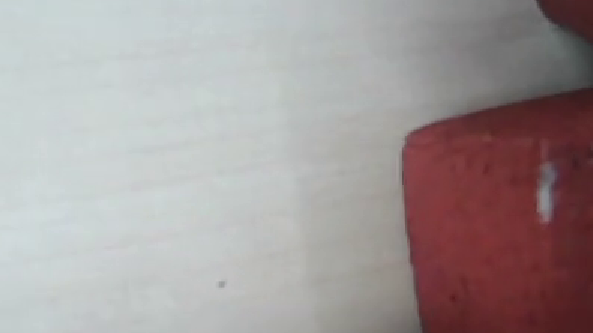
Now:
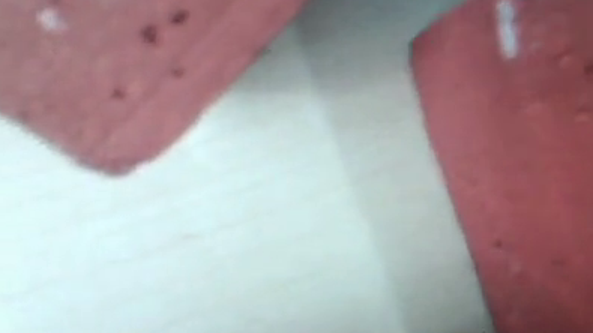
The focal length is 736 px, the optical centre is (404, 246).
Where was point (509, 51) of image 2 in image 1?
moved
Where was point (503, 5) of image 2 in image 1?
moved
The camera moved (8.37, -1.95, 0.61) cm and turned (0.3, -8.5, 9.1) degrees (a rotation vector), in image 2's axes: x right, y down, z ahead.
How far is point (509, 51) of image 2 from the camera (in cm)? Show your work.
Match in image 1: it moved, so can't triangulate
Depth: about 9.1 cm
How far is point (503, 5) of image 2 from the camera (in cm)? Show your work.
Match in image 1: it moved, so can't triangulate
Depth: about 9.0 cm
